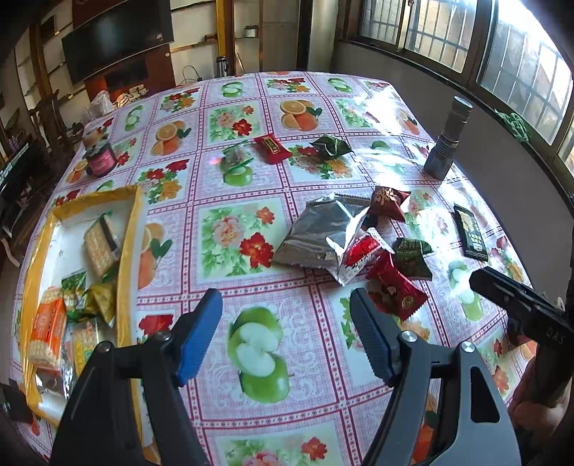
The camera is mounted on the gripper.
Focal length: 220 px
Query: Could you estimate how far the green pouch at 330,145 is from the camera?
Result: around 11.5 in
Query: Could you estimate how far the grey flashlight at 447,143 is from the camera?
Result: around 10.3 in
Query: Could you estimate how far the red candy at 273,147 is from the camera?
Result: around 11.8 in
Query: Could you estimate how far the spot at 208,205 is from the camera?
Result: around 10.0 in
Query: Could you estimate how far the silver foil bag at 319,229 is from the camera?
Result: around 8.1 in
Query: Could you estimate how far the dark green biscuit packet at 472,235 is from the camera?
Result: around 9.2 in
